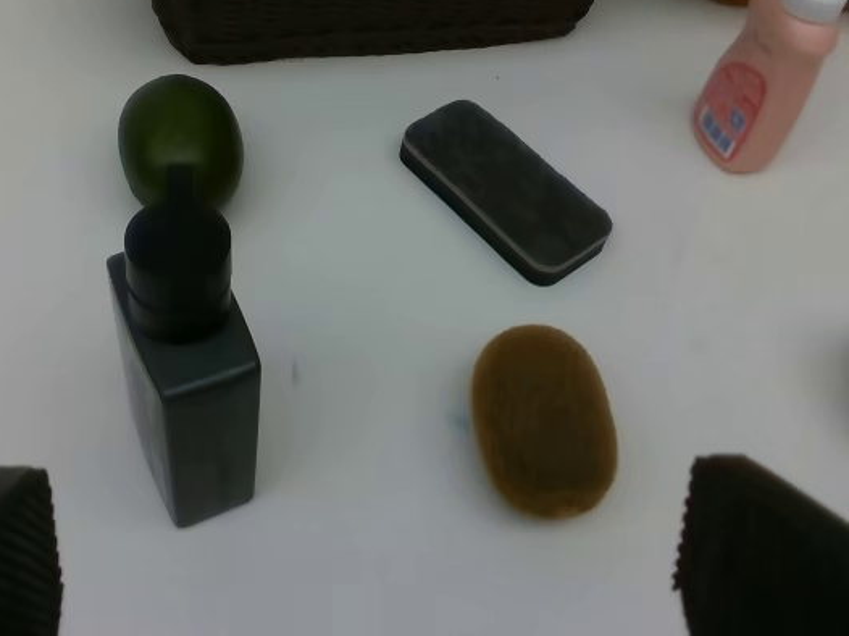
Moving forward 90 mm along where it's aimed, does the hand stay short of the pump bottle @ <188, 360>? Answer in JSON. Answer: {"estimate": true}
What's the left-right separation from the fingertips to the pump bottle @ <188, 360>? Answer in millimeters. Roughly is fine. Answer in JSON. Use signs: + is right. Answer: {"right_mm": -50}
